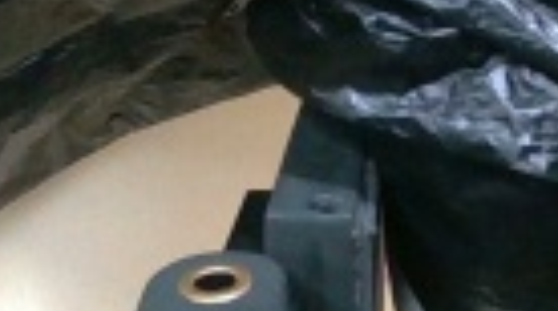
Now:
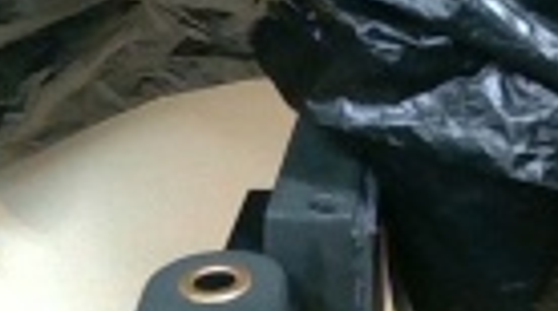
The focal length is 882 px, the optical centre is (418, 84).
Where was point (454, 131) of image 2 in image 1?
moved
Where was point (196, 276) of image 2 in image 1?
on the gripper
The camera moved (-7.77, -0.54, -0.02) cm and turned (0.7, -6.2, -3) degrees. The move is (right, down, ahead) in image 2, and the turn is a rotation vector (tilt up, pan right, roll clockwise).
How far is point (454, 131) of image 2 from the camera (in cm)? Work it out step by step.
Same point in image 1: it moved, so can't triangulate
Estimated depth: about 7.6 cm
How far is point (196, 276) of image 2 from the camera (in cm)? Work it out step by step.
Same point in image 1: it moves with the camera, so can't triangulate
Estimated depth: about 7.0 cm
